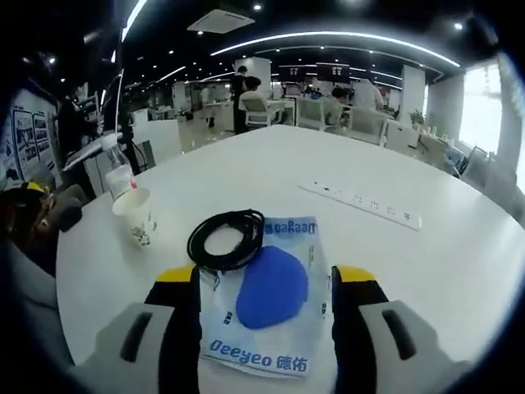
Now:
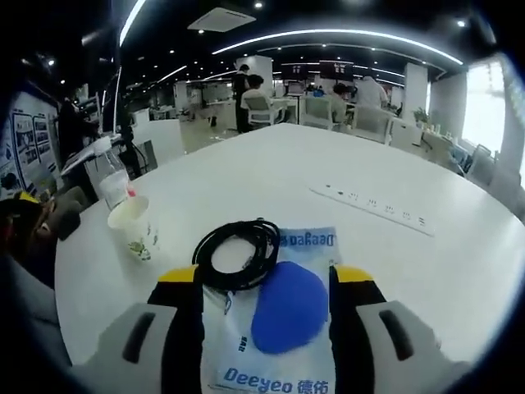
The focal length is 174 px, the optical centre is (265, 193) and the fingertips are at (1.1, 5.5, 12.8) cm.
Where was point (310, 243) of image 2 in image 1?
[293, 231]
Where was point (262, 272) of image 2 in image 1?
[248, 254]
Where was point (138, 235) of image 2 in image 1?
[139, 221]
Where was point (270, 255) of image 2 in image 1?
[255, 239]
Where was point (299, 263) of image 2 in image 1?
[282, 247]
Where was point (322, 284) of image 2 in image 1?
[303, 267]
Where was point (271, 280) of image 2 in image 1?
[257, 262]
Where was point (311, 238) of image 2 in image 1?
[294, 226]
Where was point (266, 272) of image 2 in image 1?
[252, 255]
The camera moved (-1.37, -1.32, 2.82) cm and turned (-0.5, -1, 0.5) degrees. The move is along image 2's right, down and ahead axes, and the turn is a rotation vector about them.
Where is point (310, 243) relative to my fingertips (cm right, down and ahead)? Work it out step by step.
Same point in image 1: (293, 231)
Lens distortion: too large to triangulate
Depth ≈ 21.3 cm
Right of the camera ≈ 5.8 cm
Down from the camera ≈ 6.4 cm
From the fingertips = (right, down, depth) - fingertips = (5.8, 6.4, 21.3) - (1.1, 5.5, 12.8) = (4.7, 0.9, 8.5) cm
Would the fingertips close on that exact spot? no
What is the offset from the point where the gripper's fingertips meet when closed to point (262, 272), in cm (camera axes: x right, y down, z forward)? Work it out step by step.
Same point in image 1: (248, 254)
Lens distortion: too large to triangulate
Depth ≈ 17.9 cm
Right of the camera ≈ -0.4 cm
Down from the camera ≈ 8.8 cm
From the fingertips = (right, down, depth) - fingertips = (-0.4, 8.8, 17.9) - (1.1, 5.5, 12.8) = (-1.5, 3.3, 5.1) cm
Would the fingertips close on that exact spot? no
